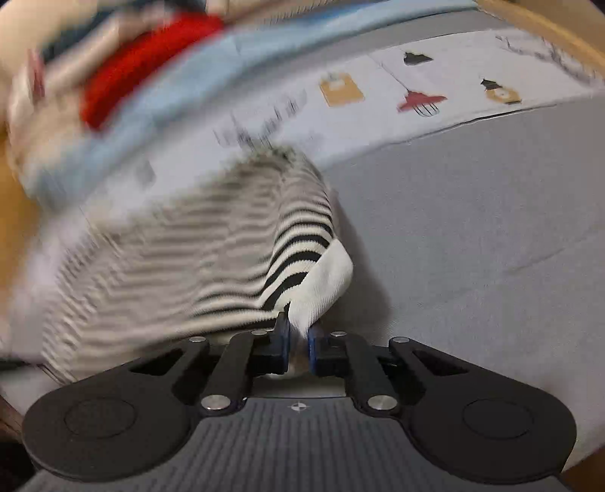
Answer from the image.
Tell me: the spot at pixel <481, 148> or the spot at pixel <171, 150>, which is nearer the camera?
the spot at pixel <481, 148>
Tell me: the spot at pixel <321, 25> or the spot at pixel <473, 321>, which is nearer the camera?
the spot at pixel <473, 321>
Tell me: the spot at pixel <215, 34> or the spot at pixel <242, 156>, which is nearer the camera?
the spot at pixel <242, 156>
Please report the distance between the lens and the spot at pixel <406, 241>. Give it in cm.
24.7 cm
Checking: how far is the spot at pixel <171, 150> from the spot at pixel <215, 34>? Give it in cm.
46.8 cm
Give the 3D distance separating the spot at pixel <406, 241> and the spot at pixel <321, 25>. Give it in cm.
76.9 cm
